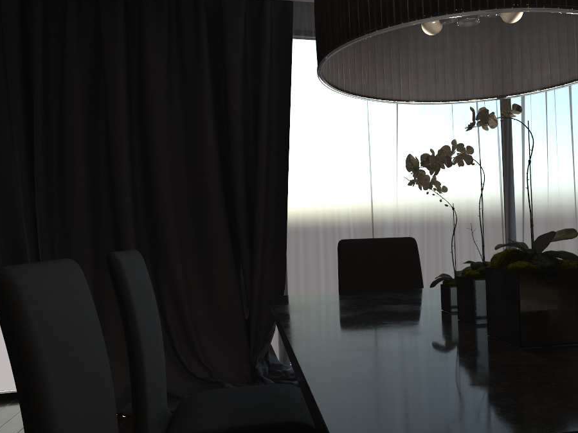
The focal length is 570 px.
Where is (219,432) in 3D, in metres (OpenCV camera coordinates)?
(-0.18, 0.57, 1.51)

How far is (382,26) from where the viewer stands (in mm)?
1157

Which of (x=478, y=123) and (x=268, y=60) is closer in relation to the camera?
(x=478, y=123)

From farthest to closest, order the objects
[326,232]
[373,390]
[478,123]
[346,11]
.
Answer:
[326,232], [346,11], [478,123], [373,390]

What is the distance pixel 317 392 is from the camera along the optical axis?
2.77 ft

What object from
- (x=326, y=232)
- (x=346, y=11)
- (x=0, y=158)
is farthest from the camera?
(x=326, y=232)

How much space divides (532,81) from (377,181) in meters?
2.61

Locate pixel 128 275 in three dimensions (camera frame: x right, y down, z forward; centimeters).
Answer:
(-43, 16, 157)

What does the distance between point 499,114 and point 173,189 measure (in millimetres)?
2607

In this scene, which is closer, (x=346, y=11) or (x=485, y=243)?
(x=346, y=11)

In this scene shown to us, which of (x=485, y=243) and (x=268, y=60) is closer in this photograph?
(x=268, y=60)

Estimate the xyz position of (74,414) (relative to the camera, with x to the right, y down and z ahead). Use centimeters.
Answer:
(-33, 31, 91)

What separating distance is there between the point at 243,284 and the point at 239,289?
0.28ft

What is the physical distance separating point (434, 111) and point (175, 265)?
2245 millimetres

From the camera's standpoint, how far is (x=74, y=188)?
3.57m

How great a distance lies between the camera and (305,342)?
1.23 meters

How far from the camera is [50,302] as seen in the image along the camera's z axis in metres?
0.93

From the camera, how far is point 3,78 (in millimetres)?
3699

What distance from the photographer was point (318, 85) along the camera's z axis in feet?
13.8

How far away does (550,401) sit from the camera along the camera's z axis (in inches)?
28.8

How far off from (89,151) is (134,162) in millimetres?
278

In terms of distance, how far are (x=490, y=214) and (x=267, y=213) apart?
1795mm

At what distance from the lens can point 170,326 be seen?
3701 mm
